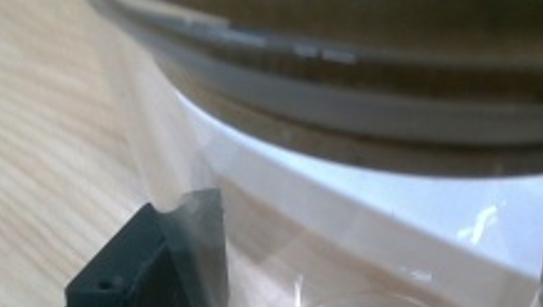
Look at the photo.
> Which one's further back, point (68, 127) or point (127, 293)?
point (68, 127)
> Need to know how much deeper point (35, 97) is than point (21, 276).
70 millimeters
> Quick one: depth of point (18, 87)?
298 millimeters
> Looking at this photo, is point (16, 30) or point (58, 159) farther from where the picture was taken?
point (16, 30)
